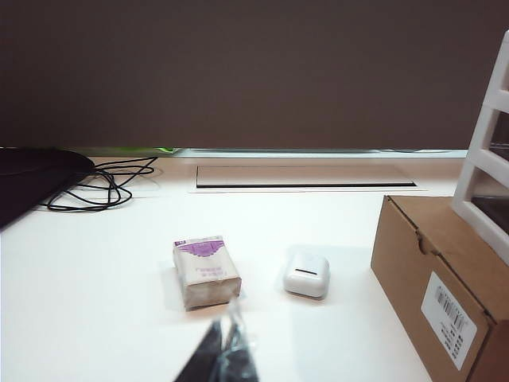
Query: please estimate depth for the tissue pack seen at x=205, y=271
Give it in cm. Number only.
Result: 32.6
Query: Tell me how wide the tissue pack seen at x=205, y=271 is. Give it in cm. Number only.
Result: 5.4
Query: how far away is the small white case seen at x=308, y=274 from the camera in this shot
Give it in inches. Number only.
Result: 13.5
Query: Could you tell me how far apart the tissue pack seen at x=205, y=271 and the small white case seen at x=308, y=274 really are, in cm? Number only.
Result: 9.7
